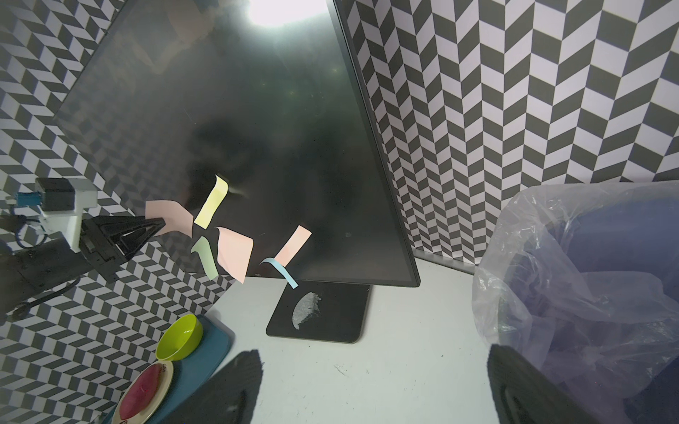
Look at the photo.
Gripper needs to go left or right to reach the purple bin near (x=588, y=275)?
right
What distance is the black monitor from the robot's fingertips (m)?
about 0.229 m
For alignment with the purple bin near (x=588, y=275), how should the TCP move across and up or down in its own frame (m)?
0.203 m to the right and 0.044 m down
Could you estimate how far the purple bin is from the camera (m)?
about 0.208 m
